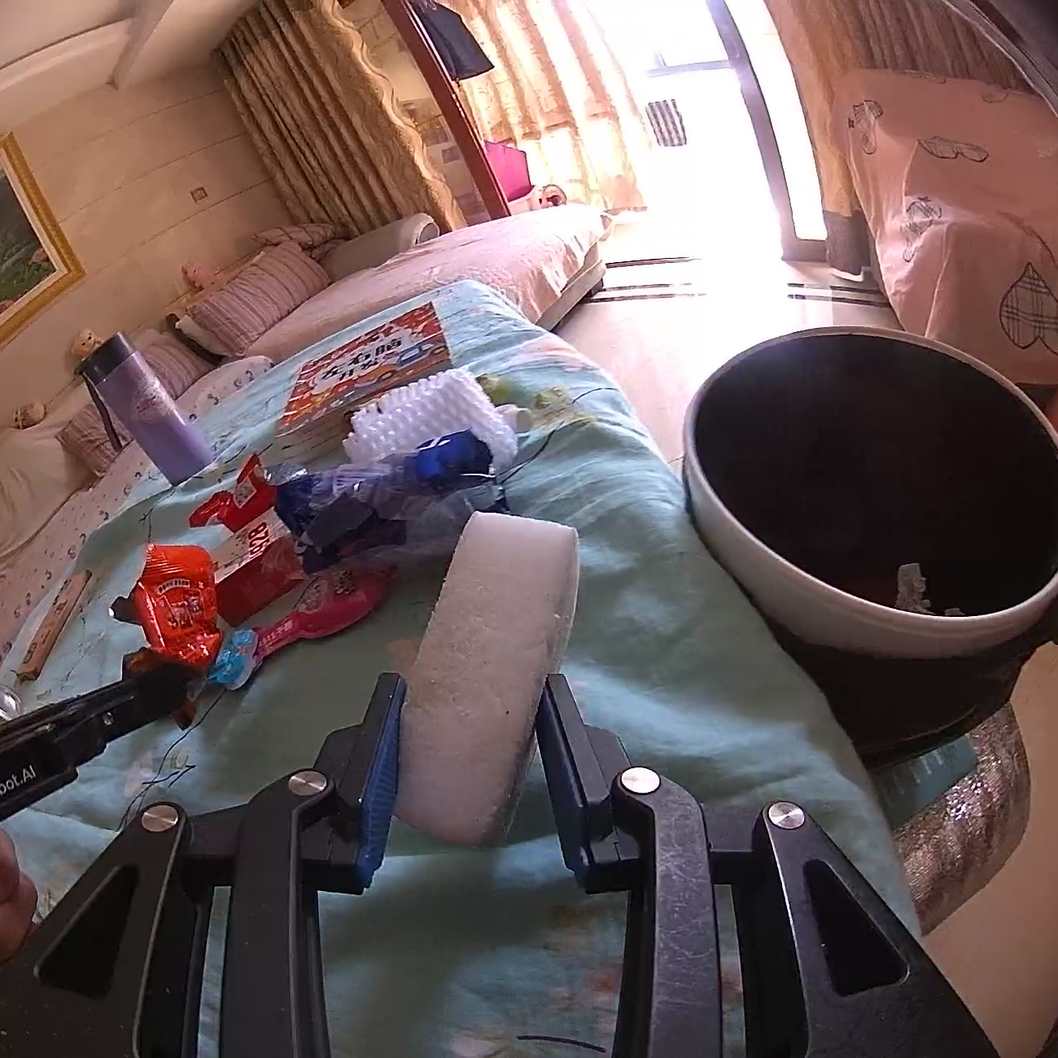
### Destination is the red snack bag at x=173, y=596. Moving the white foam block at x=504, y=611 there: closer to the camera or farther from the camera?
farther

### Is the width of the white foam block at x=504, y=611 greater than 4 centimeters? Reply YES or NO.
NO

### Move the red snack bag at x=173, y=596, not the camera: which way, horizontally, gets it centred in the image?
right

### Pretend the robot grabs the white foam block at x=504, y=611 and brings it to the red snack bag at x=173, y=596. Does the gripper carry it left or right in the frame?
left

